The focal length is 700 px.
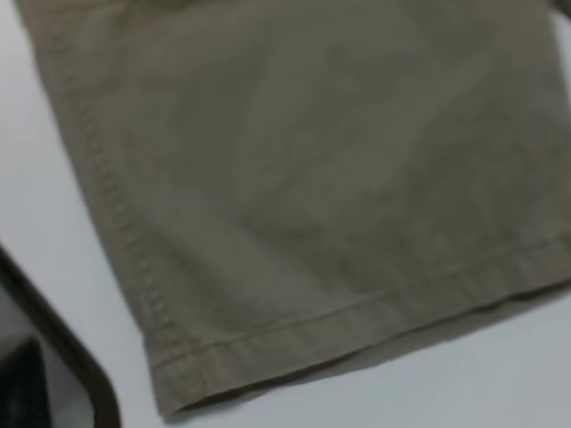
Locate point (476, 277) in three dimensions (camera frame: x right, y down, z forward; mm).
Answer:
(92, 30, 340)

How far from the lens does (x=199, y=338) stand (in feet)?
1.071

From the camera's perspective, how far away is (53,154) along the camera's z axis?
327 millimetres

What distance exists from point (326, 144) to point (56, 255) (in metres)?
0.135

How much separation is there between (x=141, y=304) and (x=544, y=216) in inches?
7.81

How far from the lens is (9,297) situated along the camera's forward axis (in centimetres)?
32.1

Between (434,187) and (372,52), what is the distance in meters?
0.073

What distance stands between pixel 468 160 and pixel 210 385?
0.536 feet

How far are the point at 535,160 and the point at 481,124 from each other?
0.032 metres

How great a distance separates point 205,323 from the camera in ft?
1.075

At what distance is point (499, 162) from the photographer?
34.6 cm

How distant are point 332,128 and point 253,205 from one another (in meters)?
0.053

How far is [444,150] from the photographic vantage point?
344 millimetres

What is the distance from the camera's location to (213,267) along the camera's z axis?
1.081 ft

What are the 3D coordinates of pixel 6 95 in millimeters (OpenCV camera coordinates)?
(-128, -54, 327)

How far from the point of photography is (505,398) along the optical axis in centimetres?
33.9

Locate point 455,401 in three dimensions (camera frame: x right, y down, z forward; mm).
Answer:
(81, 89, 337)

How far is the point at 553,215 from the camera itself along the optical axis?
346 millimetres
